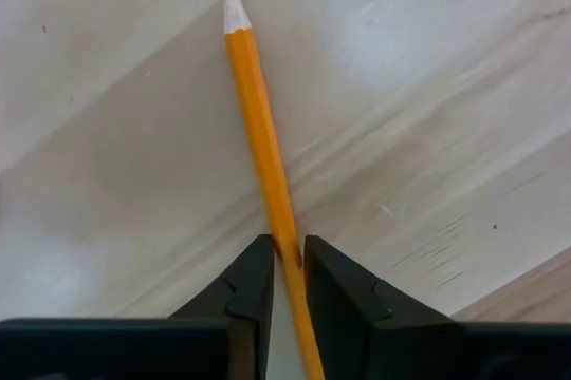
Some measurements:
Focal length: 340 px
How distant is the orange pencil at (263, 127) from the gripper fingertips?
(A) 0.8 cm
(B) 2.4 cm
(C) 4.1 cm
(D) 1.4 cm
(C) 4.1 cm
